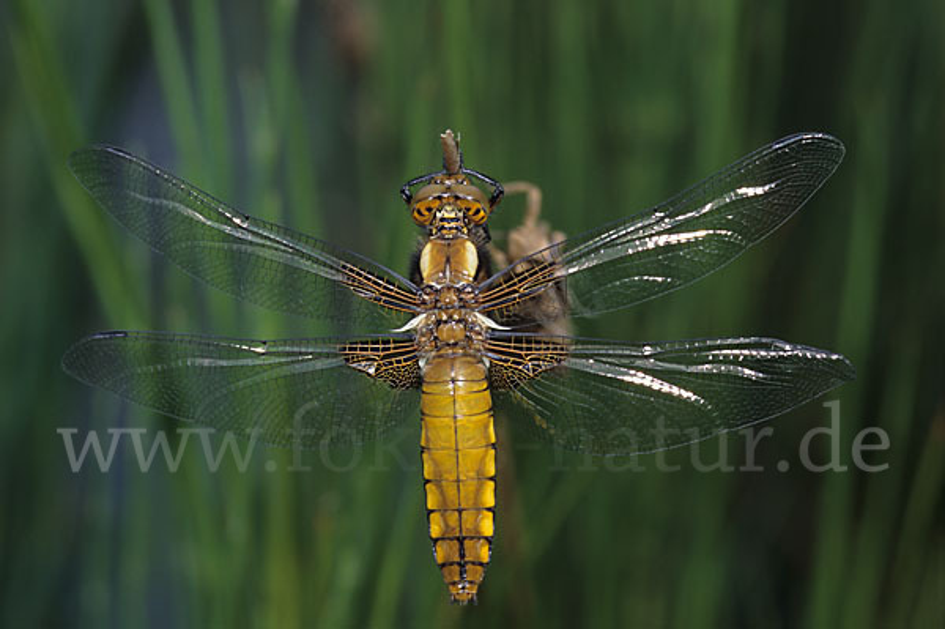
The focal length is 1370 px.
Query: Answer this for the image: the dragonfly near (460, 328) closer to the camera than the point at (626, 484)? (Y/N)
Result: Y
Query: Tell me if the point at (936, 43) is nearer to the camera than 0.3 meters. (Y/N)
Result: Y
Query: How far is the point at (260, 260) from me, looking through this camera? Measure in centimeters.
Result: ~13.1 centimeters
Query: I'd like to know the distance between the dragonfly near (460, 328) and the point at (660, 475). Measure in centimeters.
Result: ~4.8 centimeters
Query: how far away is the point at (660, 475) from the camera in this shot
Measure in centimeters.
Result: ~16.4 centimeters
